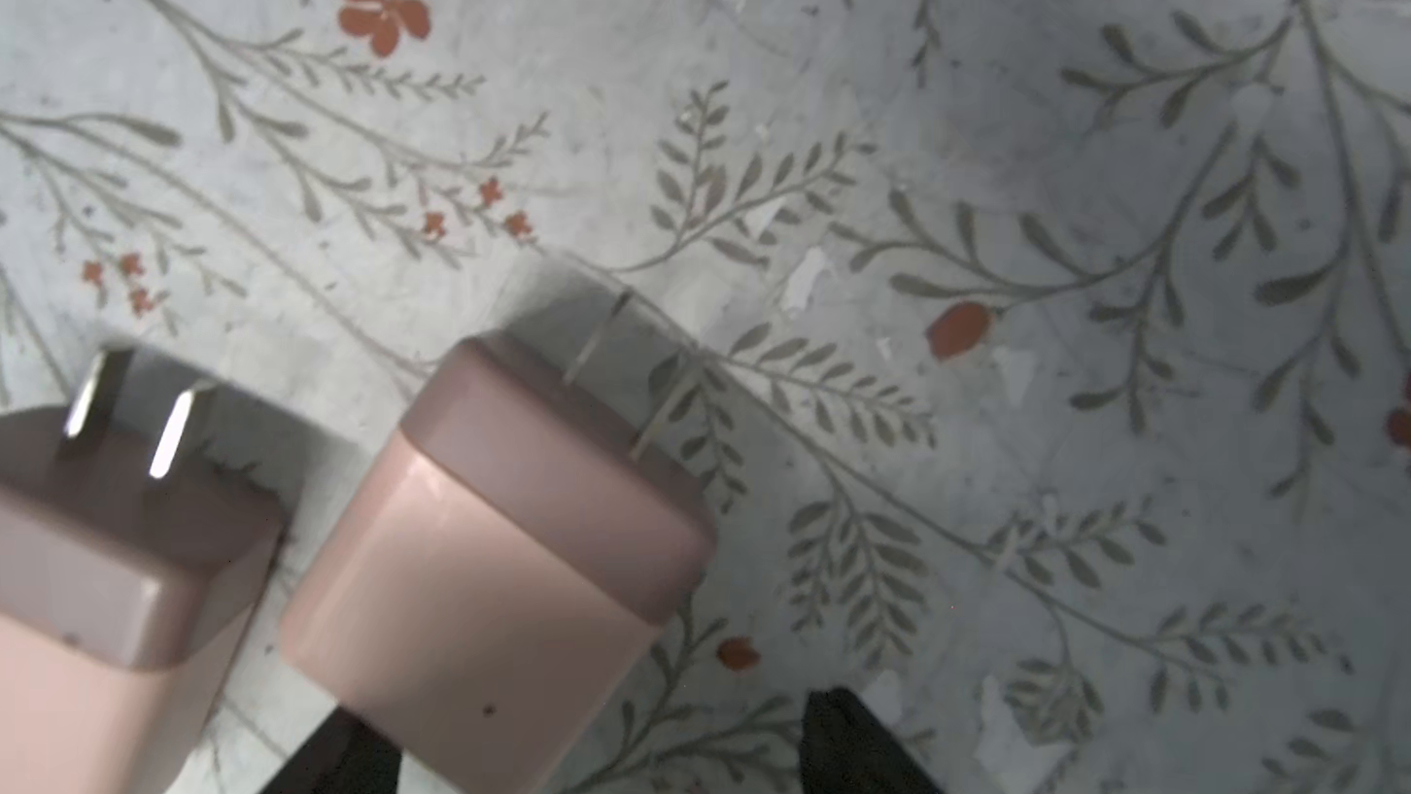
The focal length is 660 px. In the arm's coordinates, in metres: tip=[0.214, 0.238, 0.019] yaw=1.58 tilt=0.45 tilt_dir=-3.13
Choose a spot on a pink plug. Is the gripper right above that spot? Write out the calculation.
Pink plug: pixel (502, 576)
Where the gripper would land: (621, 680)
Offset right in the picture ≈ -0.015 m
Offset up in the picture ≈ 0.025 m
Picture right, in the arm's axes = (cos(yaw), sin(yaw)) = (cos(1.58), sin(1.58)) = (-0.009, 1.000)
Picture up, in the arm's axes = (-sin(yaw), cos(yaw)) = (-1.000, -0.009)
Move = offset right × picture right + offset up × picture up = -0.015 × (-0.009, 1.000) + 0.025 × (-1.000, -0.009) = (-0.025, -0.015) m
Goal = tip + move = (0.214, 0.238) + (-0.025, -0.015) = (0.189, 0.223) m
Distance to move = √((-0.025)² + (-0.015)²) = 0.029 m
Lined up (within 0.02 m)? 0.029 ≥ 0.02, so no
